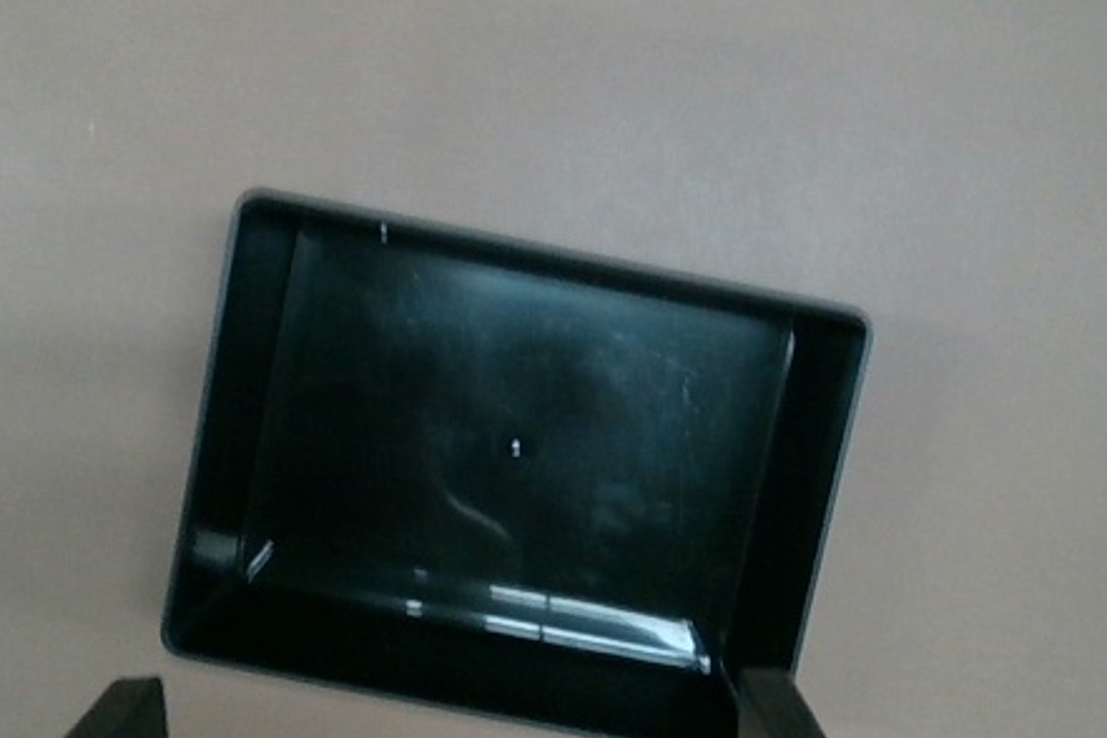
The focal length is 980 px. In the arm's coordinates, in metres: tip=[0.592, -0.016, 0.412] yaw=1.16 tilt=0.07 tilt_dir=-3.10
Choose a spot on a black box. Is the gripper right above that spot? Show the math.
Black box: at (814, 508)
Where the gripper would land: (514, 396)
Error right in the picture ≈ 0.157 m
Error up in the picture ≈ -0.052 m
Picture right, in the arm's axes = (cos(yaw), sin(yaw)) = (cos(1.16), sin(1.16)) = (0.399, 0.917)
Picture up, in the arm's axes = (-sin(yaw), cos(yaw)) = (-0.917, 0.399)
Move = error right × picture right + error up × picture up = 0.157 × (0.399, 0.917) + (-0.052) × (-0.917, 0.399) = (0.110, 0.123) m
New position = tip + move = (0.592, -0.016) + (0.110, 0.123) = (0.702, 0.107) m
Distance to move = √(0.110² + 0.123²) = 0.165 m
Lined up (within 0.02 m)? 0.165 ≥ 0.02, so no
